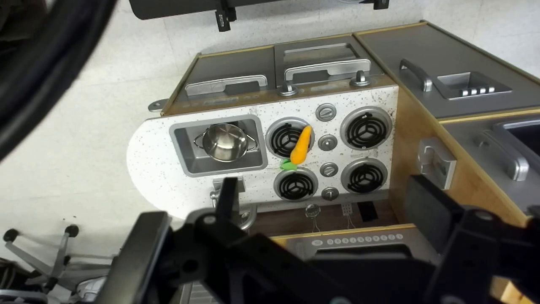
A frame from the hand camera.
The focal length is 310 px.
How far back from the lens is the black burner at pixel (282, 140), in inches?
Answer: That's 33.6 in.
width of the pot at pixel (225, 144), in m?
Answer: Best guess: 0.127 m.
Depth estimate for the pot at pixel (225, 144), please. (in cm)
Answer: The depth is 88.9 cm.
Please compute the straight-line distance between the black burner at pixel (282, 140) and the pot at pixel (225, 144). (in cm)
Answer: Straight line: 16.6 cm.
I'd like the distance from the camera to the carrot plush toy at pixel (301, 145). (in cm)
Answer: The depth is 84.3 cm.
